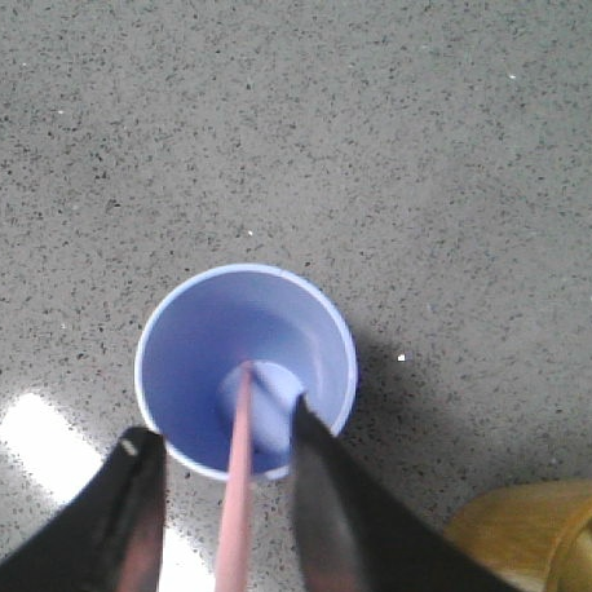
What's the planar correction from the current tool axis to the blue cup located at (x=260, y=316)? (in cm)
1.7 cm right, then 3.2 cm down
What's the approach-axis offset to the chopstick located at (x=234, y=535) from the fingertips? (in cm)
3.2 cm
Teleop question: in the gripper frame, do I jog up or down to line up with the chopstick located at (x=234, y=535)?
down
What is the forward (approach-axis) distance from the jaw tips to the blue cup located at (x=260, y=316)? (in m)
0.152 m
